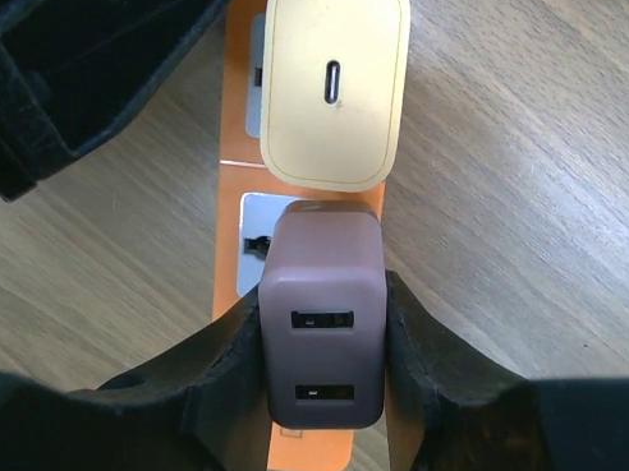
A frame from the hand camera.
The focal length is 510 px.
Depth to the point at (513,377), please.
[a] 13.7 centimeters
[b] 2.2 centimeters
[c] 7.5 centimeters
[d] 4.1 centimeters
[c]
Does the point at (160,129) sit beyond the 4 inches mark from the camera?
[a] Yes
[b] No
[a]
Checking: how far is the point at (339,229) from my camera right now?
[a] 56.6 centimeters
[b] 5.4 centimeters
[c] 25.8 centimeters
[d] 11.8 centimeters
[d]
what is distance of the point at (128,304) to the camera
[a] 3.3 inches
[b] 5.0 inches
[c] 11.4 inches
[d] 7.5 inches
[d]
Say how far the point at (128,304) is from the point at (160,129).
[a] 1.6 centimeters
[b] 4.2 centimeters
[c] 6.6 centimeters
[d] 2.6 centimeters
[c]
